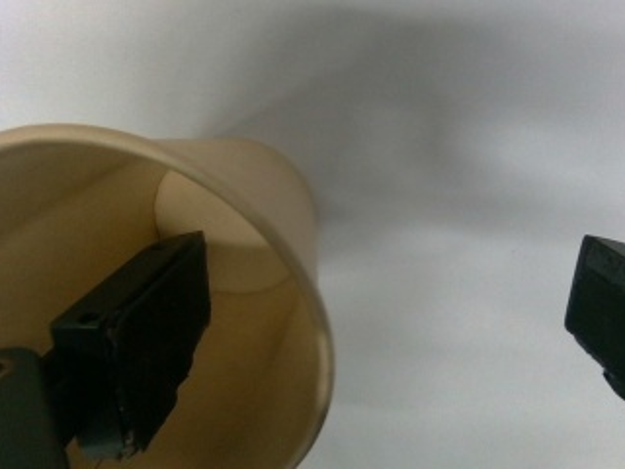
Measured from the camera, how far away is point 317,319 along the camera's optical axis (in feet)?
0.206

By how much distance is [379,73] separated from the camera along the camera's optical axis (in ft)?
0.415

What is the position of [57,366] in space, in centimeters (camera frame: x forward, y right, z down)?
(6.5, -3.7, 1.9)

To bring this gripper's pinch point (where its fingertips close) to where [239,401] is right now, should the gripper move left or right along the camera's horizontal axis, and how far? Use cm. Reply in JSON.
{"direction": "left", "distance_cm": 3.4}

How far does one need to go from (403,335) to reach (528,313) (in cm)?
4.6

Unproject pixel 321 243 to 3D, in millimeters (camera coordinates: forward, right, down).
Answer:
(147, 3, 3)

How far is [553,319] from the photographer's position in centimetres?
14.7

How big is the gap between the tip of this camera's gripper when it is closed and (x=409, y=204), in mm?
35

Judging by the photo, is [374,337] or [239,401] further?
[374,337]

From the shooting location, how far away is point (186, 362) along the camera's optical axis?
8.5 centimetres

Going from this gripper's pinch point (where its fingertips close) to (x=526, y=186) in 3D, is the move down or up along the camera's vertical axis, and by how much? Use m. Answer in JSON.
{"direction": "up", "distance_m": 0.022}

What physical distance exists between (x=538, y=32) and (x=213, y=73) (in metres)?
0.097

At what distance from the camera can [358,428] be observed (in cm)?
17.2

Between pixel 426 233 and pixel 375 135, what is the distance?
3.7 cm

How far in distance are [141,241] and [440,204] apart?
9.7cm

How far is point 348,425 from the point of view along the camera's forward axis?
171 millimetres

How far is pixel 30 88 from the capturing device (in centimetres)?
14.0

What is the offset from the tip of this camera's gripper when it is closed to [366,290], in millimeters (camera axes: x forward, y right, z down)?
(39, 2, 13)

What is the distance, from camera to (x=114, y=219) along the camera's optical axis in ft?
0.390

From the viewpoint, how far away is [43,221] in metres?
0.096

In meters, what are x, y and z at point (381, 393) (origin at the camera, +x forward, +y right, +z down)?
(0.165, 0.027, 0.063)

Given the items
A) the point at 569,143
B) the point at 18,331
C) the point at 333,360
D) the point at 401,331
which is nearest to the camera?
the point at 333,360

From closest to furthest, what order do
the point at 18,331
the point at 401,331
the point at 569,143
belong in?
the point at 18,331 → the point at 569,143 → the point at 401,331

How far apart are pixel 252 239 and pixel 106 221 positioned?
0.044 metres

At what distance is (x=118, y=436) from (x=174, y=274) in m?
0.028

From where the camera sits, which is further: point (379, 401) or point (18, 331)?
point (379, 401)

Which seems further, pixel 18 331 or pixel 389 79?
pixel 389 79
